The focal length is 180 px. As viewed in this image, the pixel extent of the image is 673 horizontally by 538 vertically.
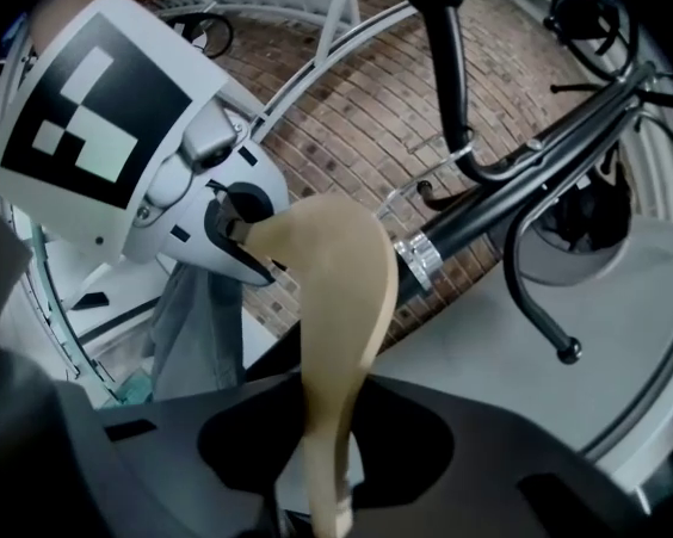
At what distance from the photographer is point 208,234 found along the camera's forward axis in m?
0.101

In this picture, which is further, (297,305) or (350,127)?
(297,305)

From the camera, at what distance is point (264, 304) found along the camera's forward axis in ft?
2.314

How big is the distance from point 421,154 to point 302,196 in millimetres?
398

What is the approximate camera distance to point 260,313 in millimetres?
721

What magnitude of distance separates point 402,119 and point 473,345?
65.3cm

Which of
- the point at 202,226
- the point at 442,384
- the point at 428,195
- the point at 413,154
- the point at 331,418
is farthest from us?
the point at 413,154

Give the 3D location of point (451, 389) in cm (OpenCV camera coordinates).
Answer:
(24.4, 24.8, 29.6)

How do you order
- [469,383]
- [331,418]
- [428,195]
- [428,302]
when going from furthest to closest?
1. [428,302]
2. [469,383]
3. [428,195]
4. [331,418]

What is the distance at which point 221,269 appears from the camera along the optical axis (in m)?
0.115

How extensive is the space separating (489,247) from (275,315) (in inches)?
33.17

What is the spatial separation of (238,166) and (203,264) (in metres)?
0.067

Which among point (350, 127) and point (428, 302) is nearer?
point (350, 127)

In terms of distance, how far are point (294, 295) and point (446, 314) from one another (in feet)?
1.727

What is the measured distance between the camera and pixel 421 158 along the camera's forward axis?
0.482m

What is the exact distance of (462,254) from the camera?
53.1cm

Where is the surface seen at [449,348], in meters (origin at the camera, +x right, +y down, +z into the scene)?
(0.285, 0.196, 0.387)

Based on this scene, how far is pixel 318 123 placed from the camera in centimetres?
50.0

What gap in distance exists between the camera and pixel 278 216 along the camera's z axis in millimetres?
127

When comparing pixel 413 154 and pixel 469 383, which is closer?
pixel 469 383

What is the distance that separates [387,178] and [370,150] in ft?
0.328

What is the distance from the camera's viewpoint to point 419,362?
1.421 ft

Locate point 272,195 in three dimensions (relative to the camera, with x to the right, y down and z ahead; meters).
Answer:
(-0.045, -0.053, 0.121)
